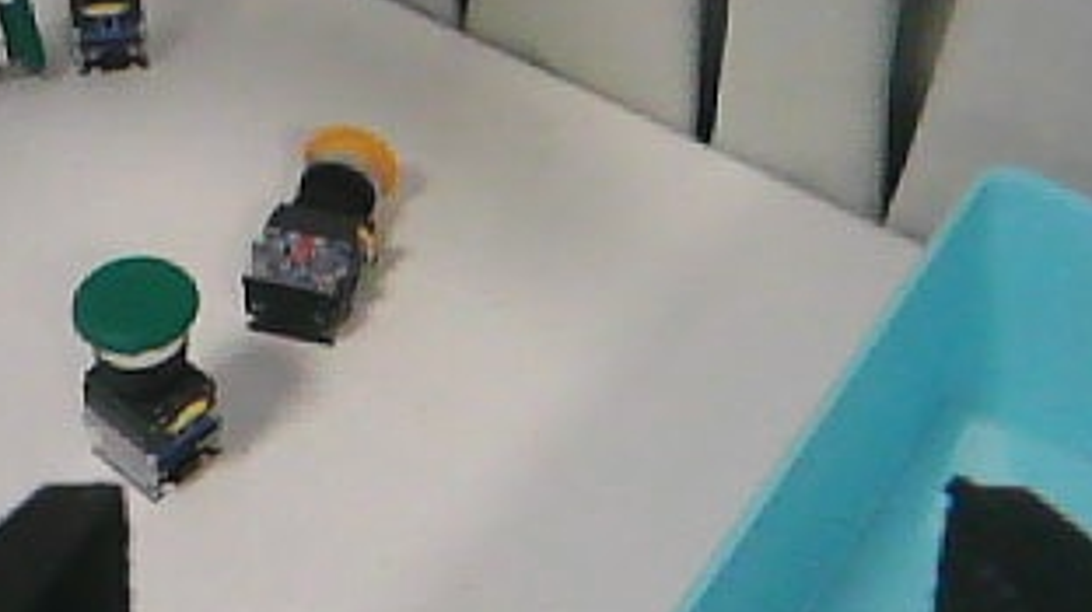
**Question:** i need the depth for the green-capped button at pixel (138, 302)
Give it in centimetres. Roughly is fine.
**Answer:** About 53 centimetres.

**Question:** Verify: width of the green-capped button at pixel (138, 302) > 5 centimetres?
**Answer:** No.

